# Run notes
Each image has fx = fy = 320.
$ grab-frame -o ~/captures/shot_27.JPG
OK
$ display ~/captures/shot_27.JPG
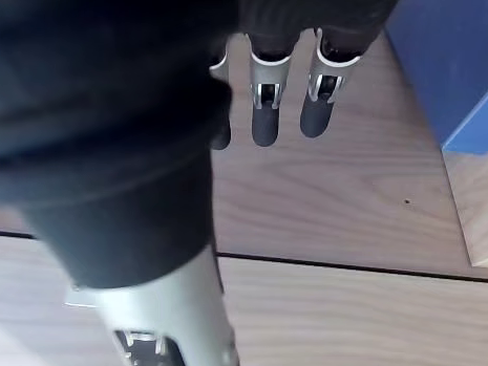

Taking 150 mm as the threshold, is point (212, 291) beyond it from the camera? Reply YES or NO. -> NO
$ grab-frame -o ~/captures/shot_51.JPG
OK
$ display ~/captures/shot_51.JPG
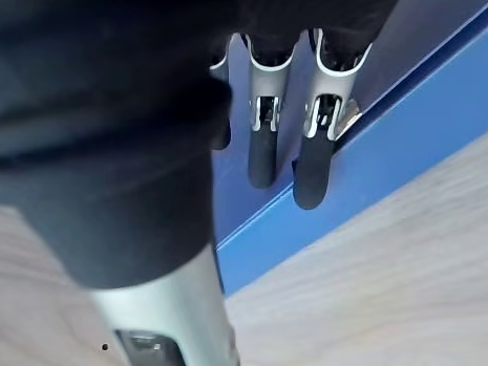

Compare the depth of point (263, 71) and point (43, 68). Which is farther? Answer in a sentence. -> Of point (263, 71) and point (43, 68), the more remote from the camera is point (263, 71).
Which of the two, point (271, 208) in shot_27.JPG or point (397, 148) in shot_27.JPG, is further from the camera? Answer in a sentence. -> Of the two, point (271, 208) in shot_27.JPG and point (397, 148) in shot_27.JPG, the farther is point (397, 148) in shot_27.JPG.
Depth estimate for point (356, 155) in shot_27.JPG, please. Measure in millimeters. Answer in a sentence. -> The distance from the camera to point (356, 155) in shot_27.JPG is 297 mm.
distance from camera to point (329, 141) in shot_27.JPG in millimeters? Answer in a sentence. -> The distance between the lens and point (329, 141) in shot_27.JPG is 303 mm.
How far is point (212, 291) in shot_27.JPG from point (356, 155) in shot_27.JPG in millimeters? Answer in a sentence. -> The distance from point (212, 291) in shot_27.JPG to point (356, 155) in shot_27.JPG is 259 mm.
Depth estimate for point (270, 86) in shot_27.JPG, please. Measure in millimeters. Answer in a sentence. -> The estimated depth of point (270, 86) in shot_27.JPG from the camera is 161 mm.
